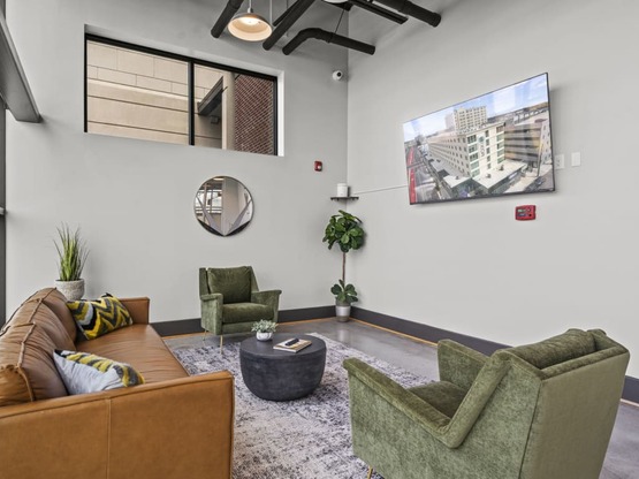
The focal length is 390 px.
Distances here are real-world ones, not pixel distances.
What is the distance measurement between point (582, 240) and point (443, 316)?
1.77 meters

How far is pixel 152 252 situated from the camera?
4.93 m

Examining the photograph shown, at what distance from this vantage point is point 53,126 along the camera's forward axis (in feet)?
14.5

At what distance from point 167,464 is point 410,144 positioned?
4.45 m

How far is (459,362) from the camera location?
7.27 feet

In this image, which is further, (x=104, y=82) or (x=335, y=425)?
(x=104, y=82)

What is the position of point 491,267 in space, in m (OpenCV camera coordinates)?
(1.83, 0.30, 4.20)

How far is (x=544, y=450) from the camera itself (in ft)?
4.36

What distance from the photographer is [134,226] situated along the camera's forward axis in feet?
15.8

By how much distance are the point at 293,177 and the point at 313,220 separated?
0.73 m

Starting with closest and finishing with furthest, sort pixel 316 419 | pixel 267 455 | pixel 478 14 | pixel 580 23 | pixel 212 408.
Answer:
pixel 212 408 < pixel 267 455 < pixel 316 419 < pixel 580 23 < pixel 478 14

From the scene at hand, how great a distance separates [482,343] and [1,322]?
16.9 ft

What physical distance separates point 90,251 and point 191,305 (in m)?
1.36

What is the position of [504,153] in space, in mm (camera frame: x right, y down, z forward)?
(1825, -845, 3886)

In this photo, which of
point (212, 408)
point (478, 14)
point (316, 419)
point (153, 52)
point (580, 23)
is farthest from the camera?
point (153, 52)

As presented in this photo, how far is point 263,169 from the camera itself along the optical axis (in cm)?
567

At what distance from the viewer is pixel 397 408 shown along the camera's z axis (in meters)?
1.69

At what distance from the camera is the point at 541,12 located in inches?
148

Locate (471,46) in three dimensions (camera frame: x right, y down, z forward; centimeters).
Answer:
(171, -217, 444)

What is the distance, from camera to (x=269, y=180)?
572 cm

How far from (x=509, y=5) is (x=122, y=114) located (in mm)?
4641

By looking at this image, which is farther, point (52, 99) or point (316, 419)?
point (52, 99)
